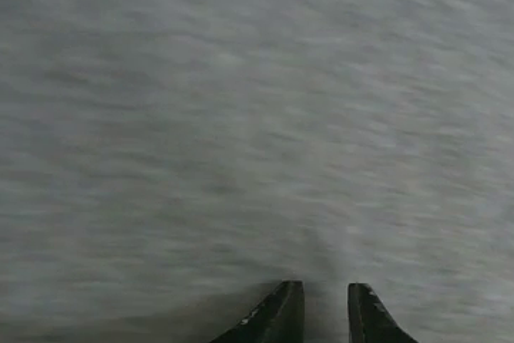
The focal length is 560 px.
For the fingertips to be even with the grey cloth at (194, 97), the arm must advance 1.1 in.
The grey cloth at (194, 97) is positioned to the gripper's left.
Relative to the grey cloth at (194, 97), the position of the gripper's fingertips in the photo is lower.
